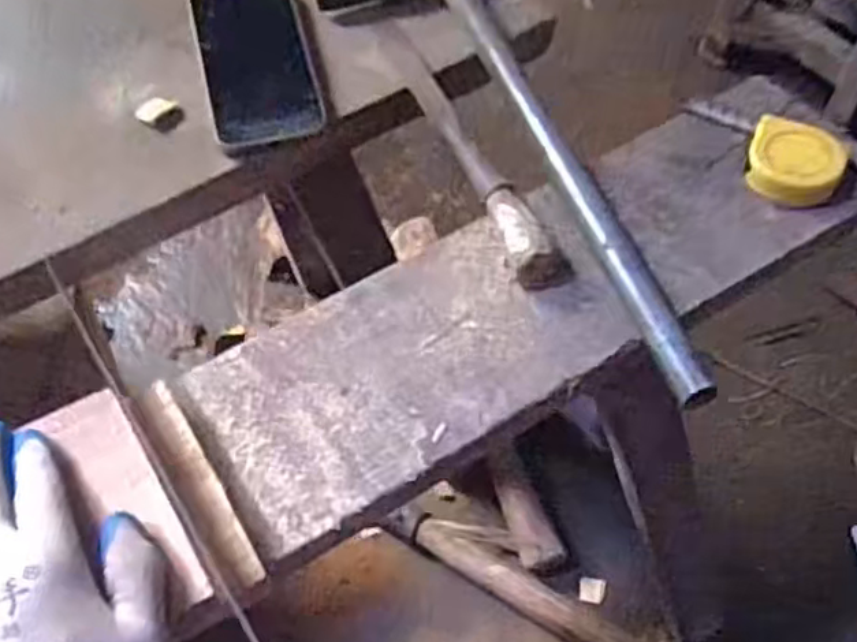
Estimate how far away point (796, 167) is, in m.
0.529
